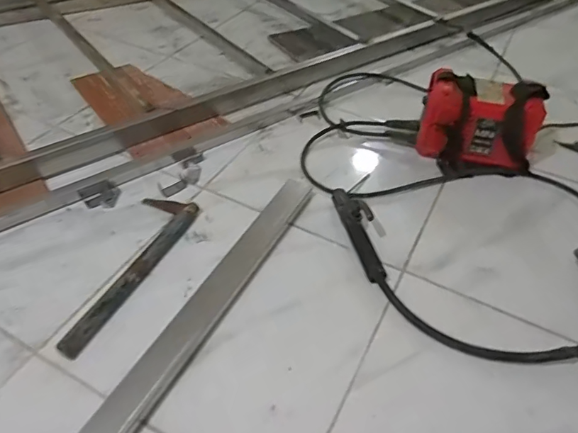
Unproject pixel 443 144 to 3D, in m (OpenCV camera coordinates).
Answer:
(0.315, -0.147, 0.989)

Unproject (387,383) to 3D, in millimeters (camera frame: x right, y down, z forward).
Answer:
(132, 225, 665)

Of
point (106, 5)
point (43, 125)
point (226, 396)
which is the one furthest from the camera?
point (106, 5)

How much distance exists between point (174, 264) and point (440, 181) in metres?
0.572

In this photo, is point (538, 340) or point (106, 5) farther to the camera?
point (106, 5)

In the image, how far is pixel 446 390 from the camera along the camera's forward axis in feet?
2.152

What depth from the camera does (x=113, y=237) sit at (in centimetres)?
84.8

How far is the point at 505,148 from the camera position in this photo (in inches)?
37.98

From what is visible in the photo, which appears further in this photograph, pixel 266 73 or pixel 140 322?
pixel 266 73

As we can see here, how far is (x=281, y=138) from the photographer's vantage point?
41.84 inches

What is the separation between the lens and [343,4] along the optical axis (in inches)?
65.61

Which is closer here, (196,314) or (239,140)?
(196,314)

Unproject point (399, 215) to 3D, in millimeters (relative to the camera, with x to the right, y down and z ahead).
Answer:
(203, -3, 897)

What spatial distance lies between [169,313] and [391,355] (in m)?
0.331

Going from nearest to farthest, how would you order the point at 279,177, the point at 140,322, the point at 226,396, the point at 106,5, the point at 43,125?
the point at 226,396 → the point at 140,322 → the point at 279,177 → the point at 43,125 → the point at 106,5

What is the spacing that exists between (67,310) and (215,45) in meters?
0.898

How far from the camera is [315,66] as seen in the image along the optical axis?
1.287 m

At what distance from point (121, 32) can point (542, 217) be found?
1.248 meters

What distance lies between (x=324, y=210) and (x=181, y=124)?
411mm

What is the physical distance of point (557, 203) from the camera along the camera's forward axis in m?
0.936

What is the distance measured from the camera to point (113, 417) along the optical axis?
0.612m

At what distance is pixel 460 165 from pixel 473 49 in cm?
60.4

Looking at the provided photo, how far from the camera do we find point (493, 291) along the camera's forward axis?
2.591 feet
